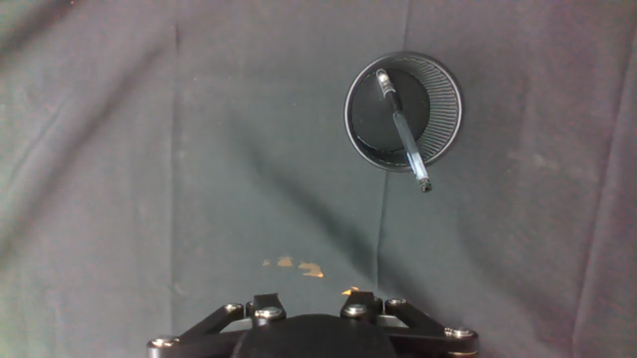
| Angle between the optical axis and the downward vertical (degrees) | 10 |
